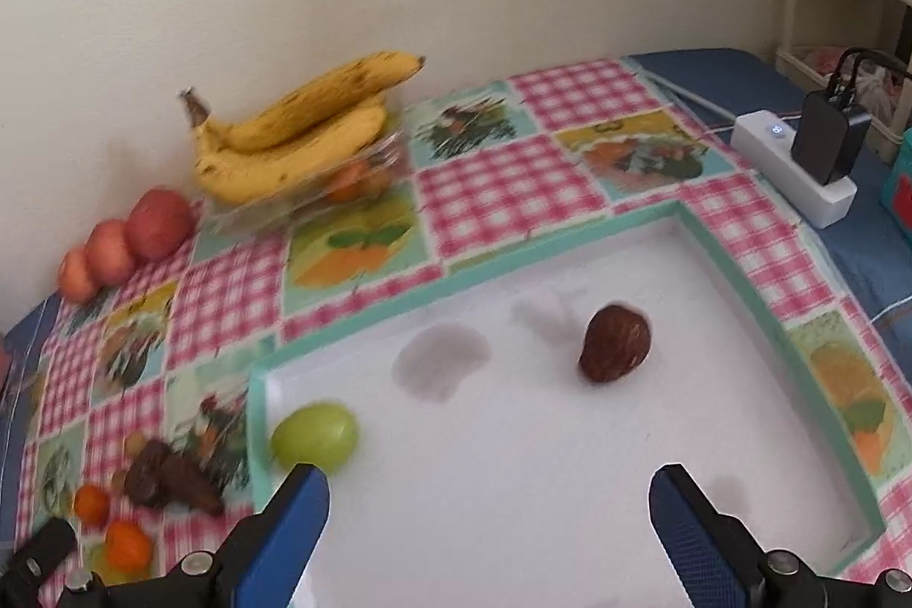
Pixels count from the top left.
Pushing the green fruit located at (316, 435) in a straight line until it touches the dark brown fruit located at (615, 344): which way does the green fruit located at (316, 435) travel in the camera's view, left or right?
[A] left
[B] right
B
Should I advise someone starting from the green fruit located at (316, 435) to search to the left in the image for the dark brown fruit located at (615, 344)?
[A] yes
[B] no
B
